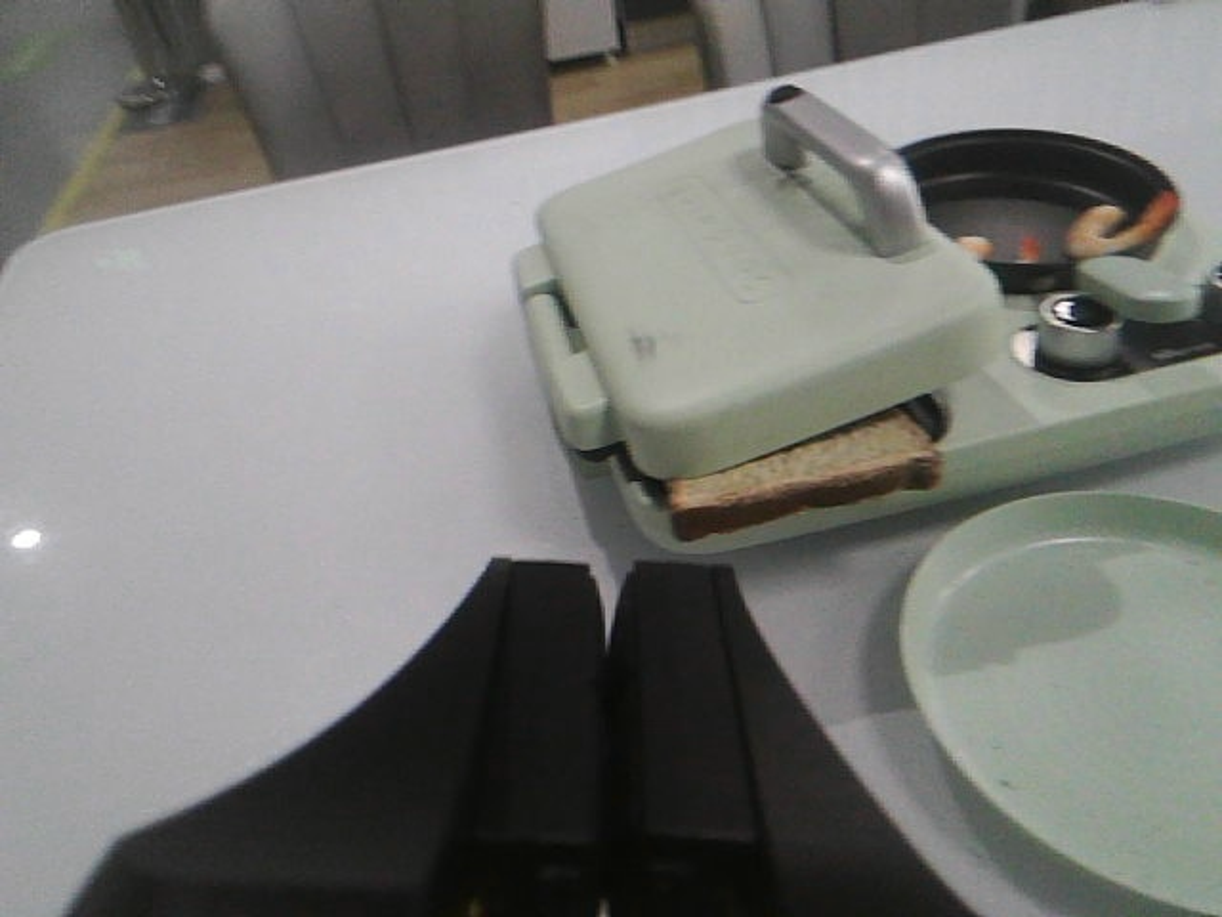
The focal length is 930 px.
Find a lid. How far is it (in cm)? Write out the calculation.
Location: (760, 297)
Edge pixels: (582, 343), (923, 214)
Apparent span = sqrt((923 - 582)^2 + (343 - 214)^2) = 365 px
Real span ≈ 15.6 cm
Distance = focal length * real span / apparent span = 930 * 15.6 / 365 = 39.7 cm
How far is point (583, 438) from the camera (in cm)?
39.9
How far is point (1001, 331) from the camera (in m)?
0.376
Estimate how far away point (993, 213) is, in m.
0.557
